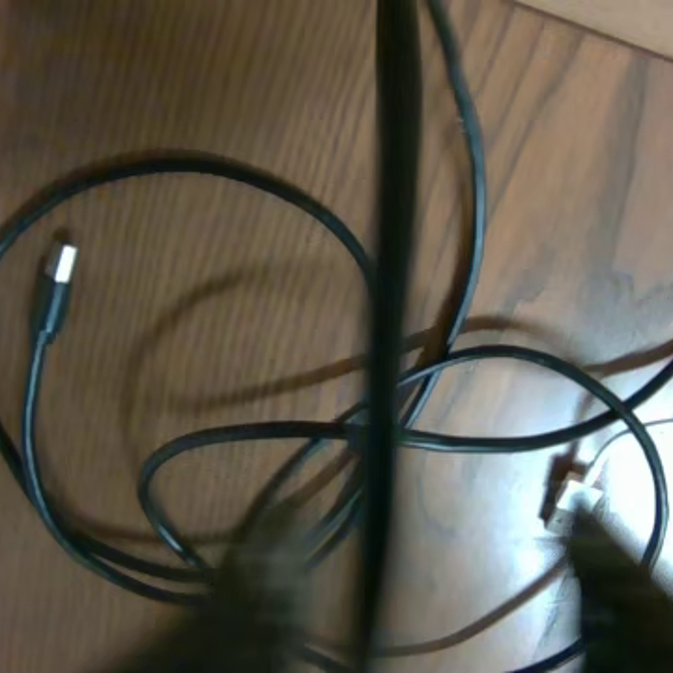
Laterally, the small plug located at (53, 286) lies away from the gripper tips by 0.13 m to the left.
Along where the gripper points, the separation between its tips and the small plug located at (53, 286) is 0.12 m.
